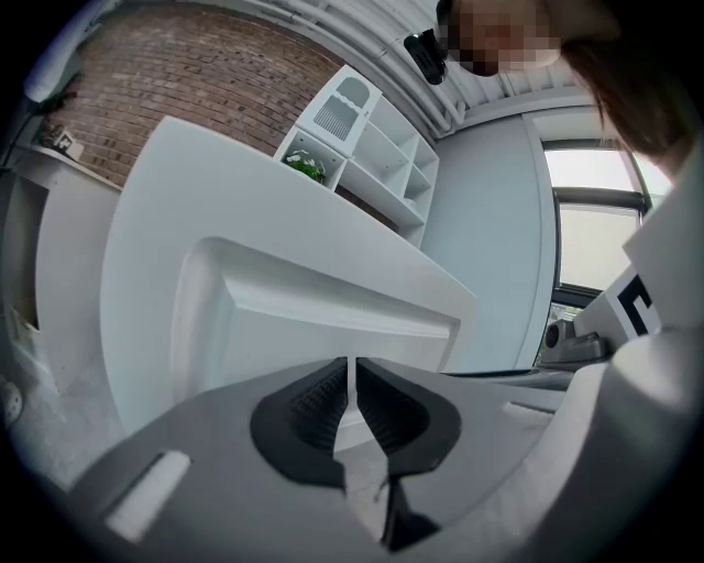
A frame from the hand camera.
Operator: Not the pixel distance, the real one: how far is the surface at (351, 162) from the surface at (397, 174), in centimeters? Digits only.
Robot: 44.2
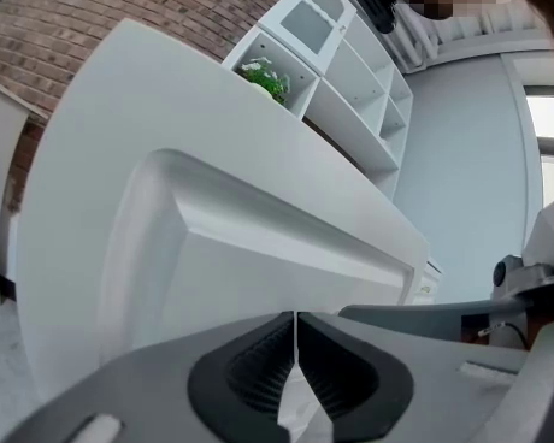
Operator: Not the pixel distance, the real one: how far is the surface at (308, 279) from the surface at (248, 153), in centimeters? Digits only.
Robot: 8.8
